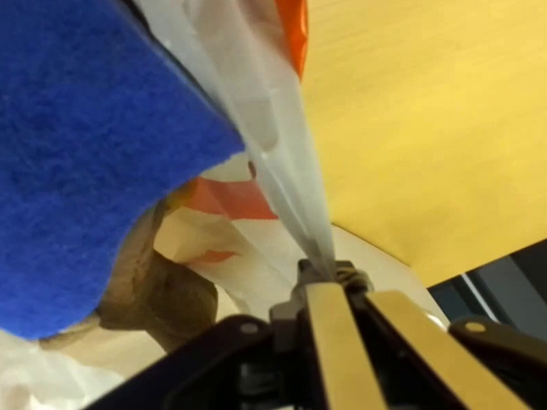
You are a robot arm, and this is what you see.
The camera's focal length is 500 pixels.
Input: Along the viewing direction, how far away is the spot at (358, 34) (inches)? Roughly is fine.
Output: 13 in.
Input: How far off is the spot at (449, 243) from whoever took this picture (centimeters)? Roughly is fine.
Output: 68 cm.
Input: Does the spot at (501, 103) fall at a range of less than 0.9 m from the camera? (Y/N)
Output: Y.
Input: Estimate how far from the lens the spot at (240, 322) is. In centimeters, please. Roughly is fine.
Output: 12 cm.
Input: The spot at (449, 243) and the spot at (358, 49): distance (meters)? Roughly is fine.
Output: 0.42 m.
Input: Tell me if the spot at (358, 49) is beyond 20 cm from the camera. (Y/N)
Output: Y.
